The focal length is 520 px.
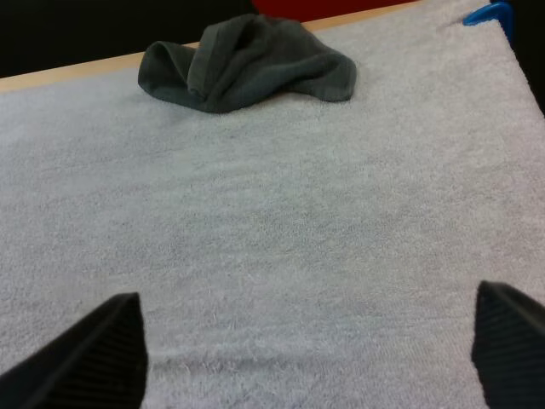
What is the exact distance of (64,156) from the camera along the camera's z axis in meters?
0.608

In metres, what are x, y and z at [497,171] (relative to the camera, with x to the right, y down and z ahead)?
(0.178, -0.033, 0.425)

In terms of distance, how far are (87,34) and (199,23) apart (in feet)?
0.723

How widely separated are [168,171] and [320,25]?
29.8 cm

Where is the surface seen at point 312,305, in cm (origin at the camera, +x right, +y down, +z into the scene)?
(2.4, 6.8, 37.9)

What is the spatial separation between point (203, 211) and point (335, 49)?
27.3 cm

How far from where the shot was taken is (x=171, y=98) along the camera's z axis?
618 millimetres

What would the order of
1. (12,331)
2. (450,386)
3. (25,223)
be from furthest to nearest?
(25,223), (12,331), (450,386)

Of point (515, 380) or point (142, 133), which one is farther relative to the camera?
point (142, 133)

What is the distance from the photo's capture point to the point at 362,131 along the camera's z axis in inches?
19.87

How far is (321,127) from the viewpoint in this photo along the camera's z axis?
0.525 meters

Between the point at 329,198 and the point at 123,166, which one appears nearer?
the point at 329,198

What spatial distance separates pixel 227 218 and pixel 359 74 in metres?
0.234

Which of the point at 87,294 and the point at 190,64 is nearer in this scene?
the point at 87,294

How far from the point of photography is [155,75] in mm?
613

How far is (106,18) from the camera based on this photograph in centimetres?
94.7

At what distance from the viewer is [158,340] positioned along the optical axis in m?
0.390

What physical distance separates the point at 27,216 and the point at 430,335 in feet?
1.377

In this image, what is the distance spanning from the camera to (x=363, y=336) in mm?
351

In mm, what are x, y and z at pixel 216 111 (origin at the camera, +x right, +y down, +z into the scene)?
(-70, -114, 585)

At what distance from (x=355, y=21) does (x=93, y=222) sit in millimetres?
403

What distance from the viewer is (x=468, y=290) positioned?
35.7 centimetres

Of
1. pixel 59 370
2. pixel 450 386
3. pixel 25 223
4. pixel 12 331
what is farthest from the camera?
pixel 25 223
